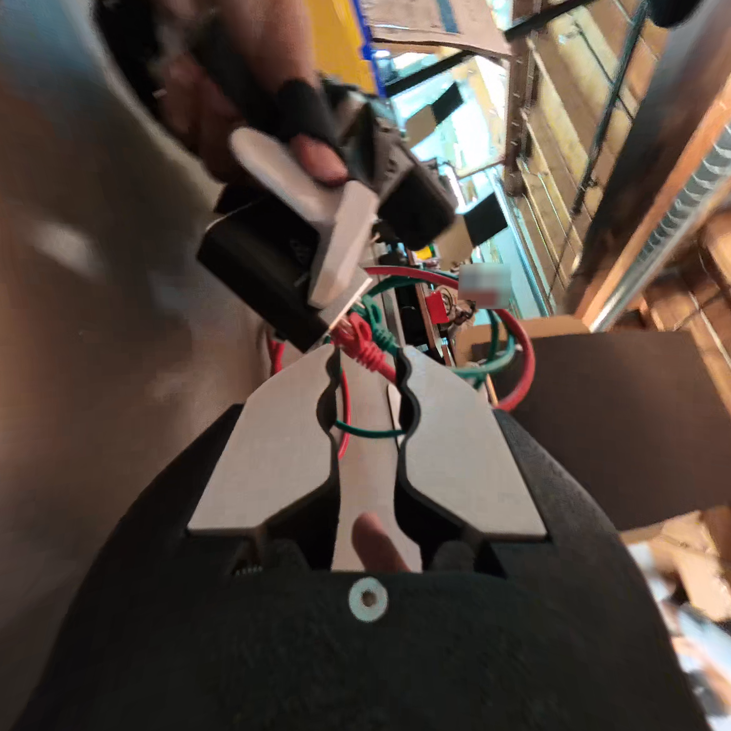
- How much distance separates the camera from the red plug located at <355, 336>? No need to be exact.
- About 0.16 m from the camera.
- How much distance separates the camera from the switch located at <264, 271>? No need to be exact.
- About 0.13 m from the camera.
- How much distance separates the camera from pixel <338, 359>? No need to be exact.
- About 0.12 m from the camera.
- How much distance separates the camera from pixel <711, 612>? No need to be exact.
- About 4.32 m from the camera.
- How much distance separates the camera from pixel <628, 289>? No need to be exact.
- About 3.59 m from the camera.
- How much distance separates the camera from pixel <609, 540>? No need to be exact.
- About 0.06 m from the camera.
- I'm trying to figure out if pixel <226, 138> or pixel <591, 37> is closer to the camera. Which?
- Pixel <226, 138> is nearer.
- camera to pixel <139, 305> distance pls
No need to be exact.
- Its depth is about 0.15 m.
